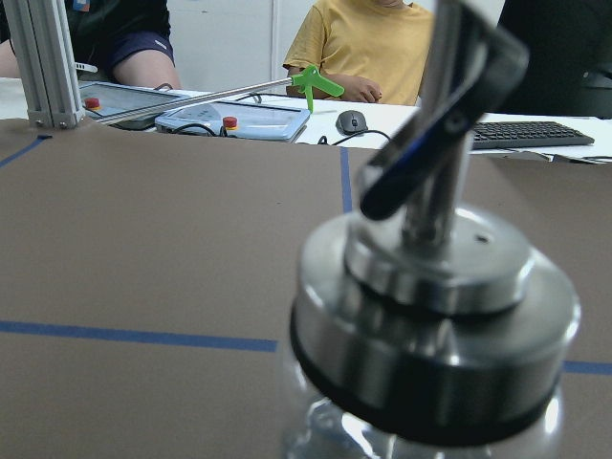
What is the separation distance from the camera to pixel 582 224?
475mm

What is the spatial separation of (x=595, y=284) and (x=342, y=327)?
389mm

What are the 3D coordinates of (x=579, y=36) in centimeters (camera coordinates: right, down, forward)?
(41.4, -29.2, 67.0)

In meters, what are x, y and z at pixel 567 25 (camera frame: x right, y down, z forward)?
(0.388, -0.302, 0.656)

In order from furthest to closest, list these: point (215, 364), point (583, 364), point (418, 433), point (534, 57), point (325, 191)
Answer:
1. point (534, 57)
2. point (325, 191)
3. point (583, 364)
4. point (215, 364)
5. point (418, 433)

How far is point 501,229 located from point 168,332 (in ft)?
0.844

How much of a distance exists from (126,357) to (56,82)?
460mm

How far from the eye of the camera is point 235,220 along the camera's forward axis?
0.432 meters

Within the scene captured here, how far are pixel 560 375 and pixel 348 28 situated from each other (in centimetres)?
140.0

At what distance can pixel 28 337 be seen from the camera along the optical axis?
0.926 feet

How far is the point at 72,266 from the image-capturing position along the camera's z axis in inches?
13.83

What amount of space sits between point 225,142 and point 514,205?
38.3cm

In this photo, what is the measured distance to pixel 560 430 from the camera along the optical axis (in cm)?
24.8

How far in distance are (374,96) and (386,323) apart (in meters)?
1.390

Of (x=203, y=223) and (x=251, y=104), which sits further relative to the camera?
(x=251, y=104)

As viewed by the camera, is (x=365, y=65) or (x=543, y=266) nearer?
(x=543, y=266)

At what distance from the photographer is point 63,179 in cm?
48.6

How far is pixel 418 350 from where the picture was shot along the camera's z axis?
0.068 meters

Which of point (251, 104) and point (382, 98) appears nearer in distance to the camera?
point (251, 104)

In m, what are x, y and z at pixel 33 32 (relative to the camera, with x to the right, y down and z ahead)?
(-0.339, -0.243, 0.547)

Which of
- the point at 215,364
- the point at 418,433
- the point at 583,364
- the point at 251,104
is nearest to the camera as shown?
the point at 418,433

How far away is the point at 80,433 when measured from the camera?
0.227 meters

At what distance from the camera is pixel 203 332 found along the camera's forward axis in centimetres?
29.7
